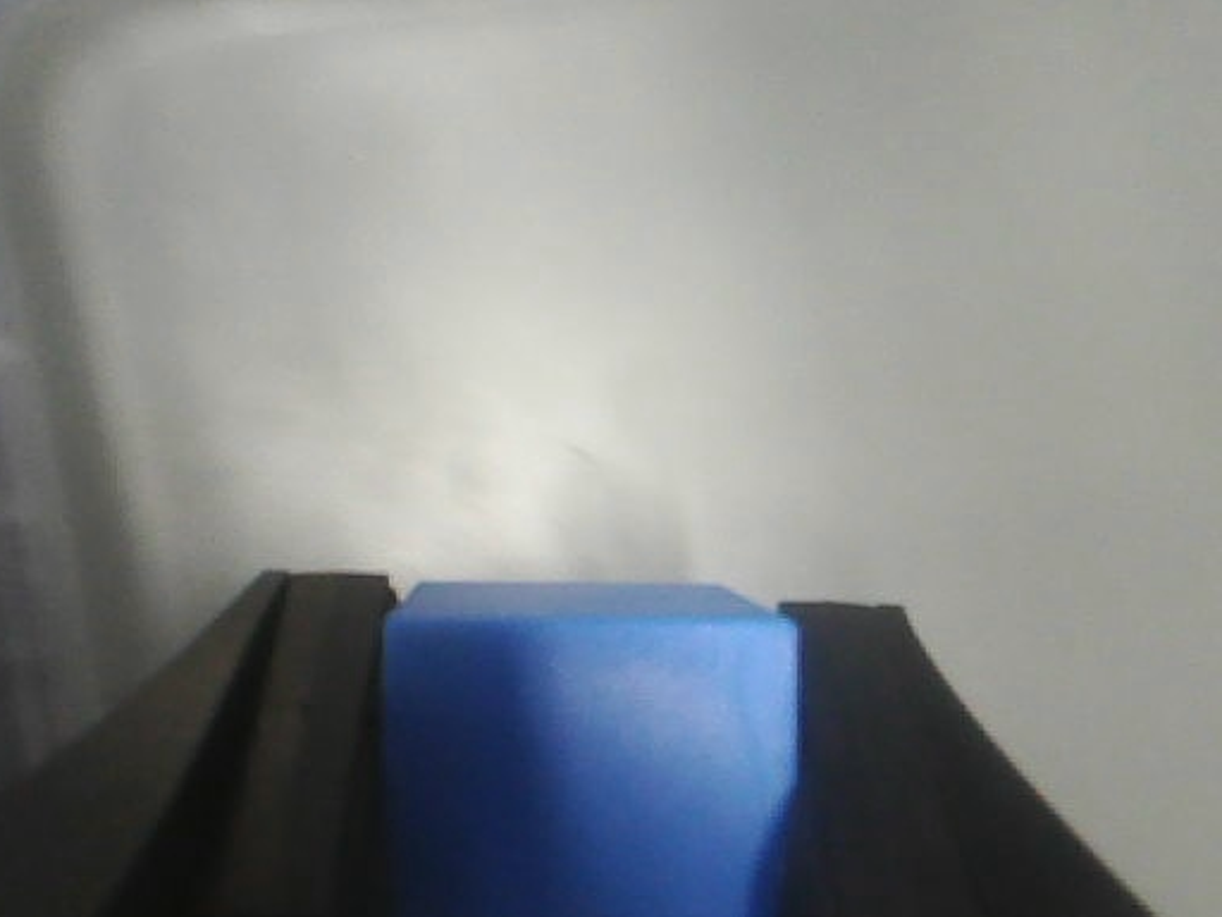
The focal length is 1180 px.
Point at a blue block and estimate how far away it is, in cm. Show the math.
Location: (590, 739)
Endpoints: (388, 811), (784, 821)
Apparent size = sqrt((784 - 388)^2 + (821 - 811)^2) = 396 px
Real size: about 3.1 cm
Depth = focal length * real size / apparent size = 1180 * 3.1 / 396 = 9.2 cm
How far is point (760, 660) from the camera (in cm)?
9.2
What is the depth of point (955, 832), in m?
0.08
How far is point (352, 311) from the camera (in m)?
0.19
